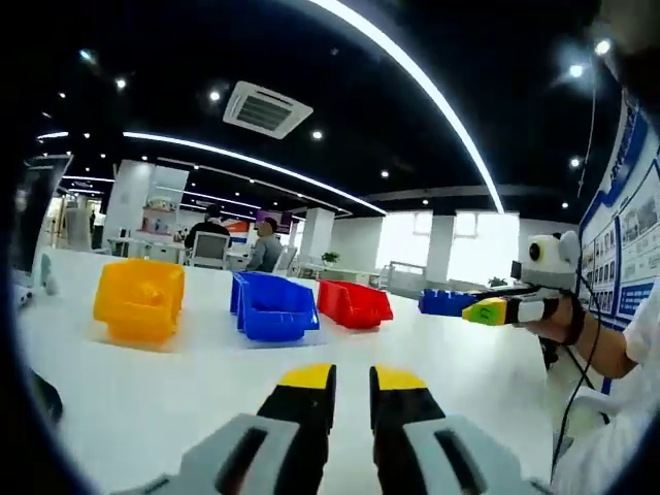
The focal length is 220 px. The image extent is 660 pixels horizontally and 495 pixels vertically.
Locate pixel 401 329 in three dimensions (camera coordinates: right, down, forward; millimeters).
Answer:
(130, 145, 474)

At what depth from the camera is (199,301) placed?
0.383 m

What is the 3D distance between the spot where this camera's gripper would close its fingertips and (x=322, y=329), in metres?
0.278

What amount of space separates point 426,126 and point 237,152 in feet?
10.470

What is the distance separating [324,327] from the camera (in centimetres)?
40.8

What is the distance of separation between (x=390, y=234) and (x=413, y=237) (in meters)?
0.666

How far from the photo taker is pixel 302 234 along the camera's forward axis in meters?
5.935

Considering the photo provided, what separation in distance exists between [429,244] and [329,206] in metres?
2.958

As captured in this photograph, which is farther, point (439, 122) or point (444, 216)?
point (444, 216)

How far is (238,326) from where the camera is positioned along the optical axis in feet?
0.973

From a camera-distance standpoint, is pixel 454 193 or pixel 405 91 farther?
pixel 454 193

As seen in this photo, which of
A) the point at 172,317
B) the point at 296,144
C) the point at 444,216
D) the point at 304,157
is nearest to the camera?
the point at 172,317

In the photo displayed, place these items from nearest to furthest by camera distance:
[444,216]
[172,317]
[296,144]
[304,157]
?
[172,317], [296,144], [304,157], [444,216]

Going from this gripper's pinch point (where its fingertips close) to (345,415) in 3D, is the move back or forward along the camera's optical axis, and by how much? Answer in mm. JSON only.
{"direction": "forward", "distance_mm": 32}

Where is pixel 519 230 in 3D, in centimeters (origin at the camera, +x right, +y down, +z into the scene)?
(373.0, -76.7, 352.1)

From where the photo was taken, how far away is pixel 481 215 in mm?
4187

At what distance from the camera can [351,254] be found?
613.5cm

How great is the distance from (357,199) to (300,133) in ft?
8.305

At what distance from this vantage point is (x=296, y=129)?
2.770 meters

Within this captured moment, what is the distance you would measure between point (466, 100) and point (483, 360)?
2612 mm

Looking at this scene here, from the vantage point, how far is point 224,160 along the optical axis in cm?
365.4

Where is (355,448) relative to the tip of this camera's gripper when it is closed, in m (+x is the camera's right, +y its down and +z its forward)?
(0.010, 0.079, -0.009)

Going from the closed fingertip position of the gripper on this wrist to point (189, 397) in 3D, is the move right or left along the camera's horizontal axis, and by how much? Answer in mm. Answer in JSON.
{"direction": "left", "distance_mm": 125}

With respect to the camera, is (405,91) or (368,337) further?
(405,91)

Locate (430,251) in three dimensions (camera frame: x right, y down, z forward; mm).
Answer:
(2025, -359, 4889)

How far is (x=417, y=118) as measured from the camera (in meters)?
2.180

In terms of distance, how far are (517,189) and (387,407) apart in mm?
4447
